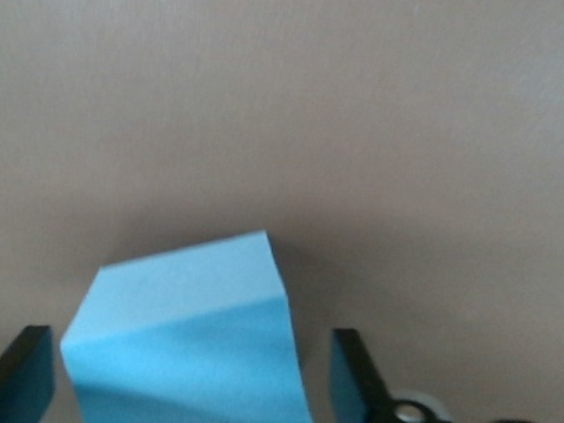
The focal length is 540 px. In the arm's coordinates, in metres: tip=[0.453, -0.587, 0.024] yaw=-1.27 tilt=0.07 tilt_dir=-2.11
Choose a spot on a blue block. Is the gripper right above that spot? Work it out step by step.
Blue block: pixel (186, 356)
Where the gripper would land: (192, 344)
Error right in the image ≈ 0.000 m
Error up in the image ≈ 0.010 m (measured parallel to the ground, though from here the point appears below the landing spot)
Image right, in the arm's axes = (cos(yaw), sin(yaw)) = (cos(-1.27), sin(-1.27)) = (0.296, -0.955)
Image up, in the arm's axes = (-sin(yaw), cos(yaw)) = (0.955, 0.296)
Move = error right × image right + error up × image up = 0.000 × (0.296, -0.955) + 0.010 × (0.955, 0.296) = (0.010, 0.003) m
Target = tip + move = (0.453, -0.587) + (0.010, 0.003) = (0.463, -0.584) m
Distance to move = √(0.010² + 0.003²) = 0.010 m
Lined up (within 0.02 m)? 0.010 < 0.02, so yes
